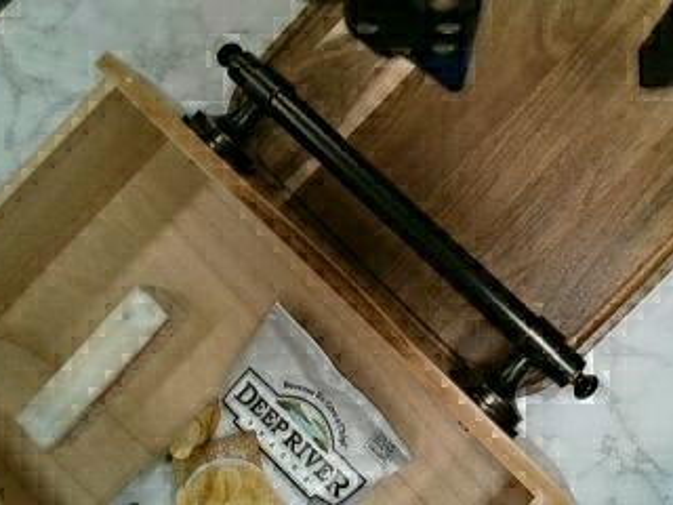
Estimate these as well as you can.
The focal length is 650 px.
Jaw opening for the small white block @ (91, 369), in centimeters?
Around 3.0 cm across.

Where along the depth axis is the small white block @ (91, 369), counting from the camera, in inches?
The camera is 15.9 in from the small white block @ (91, 369).

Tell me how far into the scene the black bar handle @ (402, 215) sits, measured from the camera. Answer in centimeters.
Roughly 38.0 cm from the viewpoint.

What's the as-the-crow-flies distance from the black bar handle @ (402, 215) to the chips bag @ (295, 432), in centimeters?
Just about 14.8 cm.

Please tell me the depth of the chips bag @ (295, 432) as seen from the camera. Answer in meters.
Depth: 0.396 m.

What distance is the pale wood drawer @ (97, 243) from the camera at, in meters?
Depth: 0.452 m.

